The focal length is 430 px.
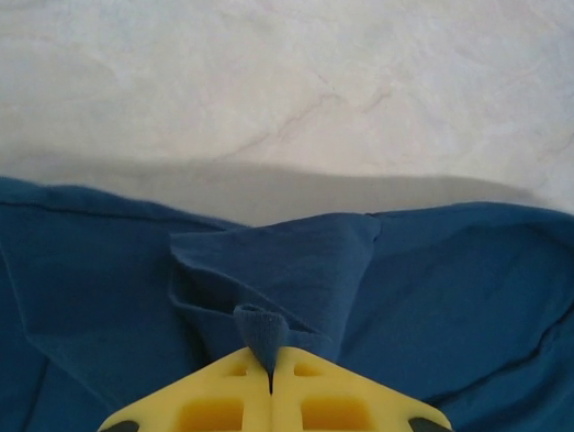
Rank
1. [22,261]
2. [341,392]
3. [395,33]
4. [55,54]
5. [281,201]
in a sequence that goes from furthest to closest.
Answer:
[395,33]
[281,201]
[55,54]
[22,261]
[341,392]

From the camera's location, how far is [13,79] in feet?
0.767

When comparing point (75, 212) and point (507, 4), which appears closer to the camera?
point (75, 212)

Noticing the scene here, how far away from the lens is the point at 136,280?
0.226 metres

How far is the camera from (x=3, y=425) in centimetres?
19.7

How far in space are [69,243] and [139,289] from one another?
43 mm

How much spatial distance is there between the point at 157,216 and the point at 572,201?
44.8 cm

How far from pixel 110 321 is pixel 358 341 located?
0.165 meters

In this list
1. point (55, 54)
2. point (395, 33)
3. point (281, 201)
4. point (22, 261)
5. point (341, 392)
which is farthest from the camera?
point (395, 33)

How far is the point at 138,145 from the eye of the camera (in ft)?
0.855

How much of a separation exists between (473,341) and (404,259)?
0.089 metres

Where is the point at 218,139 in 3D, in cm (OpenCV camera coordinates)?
(-4.6, -5.2, 28.8)

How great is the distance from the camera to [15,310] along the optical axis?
20.9 cm

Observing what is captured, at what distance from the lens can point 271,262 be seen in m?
0.254

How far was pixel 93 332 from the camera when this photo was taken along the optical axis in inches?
8.39

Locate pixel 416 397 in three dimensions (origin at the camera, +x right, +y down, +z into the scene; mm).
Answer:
(93, 130, 314)

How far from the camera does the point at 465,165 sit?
15.90 inches

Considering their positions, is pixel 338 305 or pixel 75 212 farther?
pixel 338 305

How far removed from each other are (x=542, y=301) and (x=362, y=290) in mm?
201

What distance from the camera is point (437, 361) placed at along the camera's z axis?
1.084 ft

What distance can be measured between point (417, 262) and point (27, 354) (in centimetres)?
27.0

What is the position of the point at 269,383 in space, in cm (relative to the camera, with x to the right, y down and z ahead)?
(-0.3, 2.9, 7.5)

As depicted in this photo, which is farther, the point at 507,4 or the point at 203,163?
the point at 507,4
